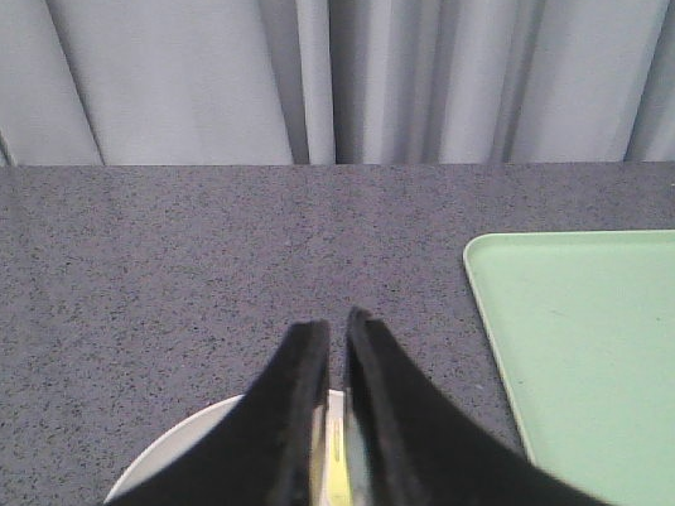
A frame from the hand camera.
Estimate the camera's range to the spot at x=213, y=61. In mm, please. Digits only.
569
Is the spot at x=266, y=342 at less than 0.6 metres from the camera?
Yes.
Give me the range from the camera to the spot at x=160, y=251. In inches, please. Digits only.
20.7
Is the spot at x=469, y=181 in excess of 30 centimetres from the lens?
Yes.
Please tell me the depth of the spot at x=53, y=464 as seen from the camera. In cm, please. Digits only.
37.2
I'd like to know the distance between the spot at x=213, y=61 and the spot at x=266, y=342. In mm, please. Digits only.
279
